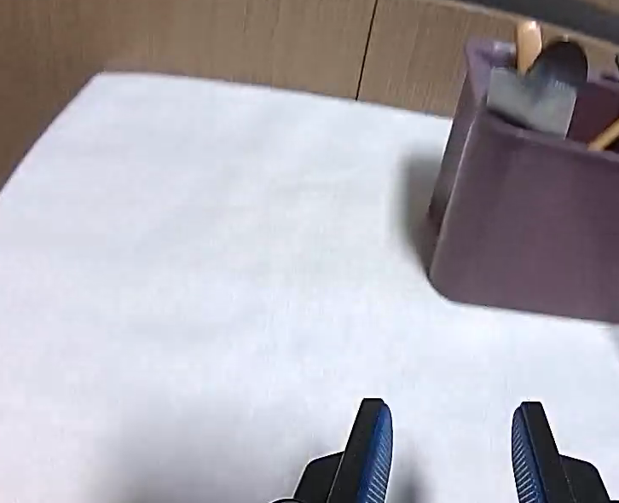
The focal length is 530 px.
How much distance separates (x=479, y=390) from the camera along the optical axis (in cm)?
21.8

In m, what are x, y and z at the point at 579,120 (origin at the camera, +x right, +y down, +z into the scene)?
(0.137, -0.071, 0.241)

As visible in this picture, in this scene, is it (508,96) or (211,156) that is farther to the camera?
(211,156)

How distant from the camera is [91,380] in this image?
211mm

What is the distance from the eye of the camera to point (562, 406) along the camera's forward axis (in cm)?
21.2

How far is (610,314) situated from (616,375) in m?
0.036

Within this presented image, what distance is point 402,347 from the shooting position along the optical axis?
233 millimetres

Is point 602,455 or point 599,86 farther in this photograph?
point 599,86

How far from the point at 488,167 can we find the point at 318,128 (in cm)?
17.4

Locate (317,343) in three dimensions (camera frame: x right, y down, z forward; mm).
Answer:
(3, 40, 232)

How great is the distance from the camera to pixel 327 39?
1.161ft

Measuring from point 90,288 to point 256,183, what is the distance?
0.114 meters

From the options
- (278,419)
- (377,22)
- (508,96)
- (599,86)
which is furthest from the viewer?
(377,22)

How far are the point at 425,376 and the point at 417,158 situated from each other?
16.5 centimetres

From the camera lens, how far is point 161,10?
35.0cm

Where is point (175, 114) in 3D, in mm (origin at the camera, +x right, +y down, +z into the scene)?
(-96, -93, 349)

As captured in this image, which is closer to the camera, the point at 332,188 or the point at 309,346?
the point at 309,346

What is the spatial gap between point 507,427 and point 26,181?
0.304 metres

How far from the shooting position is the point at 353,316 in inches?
9.58

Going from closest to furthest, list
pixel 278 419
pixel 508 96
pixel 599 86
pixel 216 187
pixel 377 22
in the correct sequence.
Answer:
pixel 508 96
pixel 278 419
pixel 599 86
pixel 216 187
pixel 377 22

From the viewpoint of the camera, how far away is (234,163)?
316mm

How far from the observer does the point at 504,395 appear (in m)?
0.216

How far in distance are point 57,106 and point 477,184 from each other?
1.226 ft
